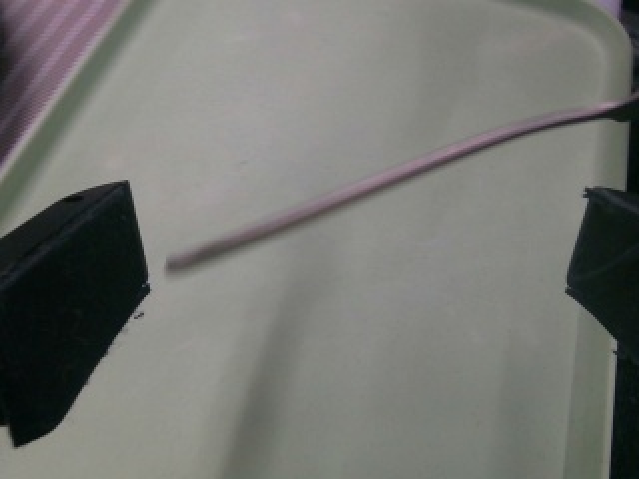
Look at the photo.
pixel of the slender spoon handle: <382, 182>
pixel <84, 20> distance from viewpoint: 236 millimetres
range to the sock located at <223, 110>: sock not found
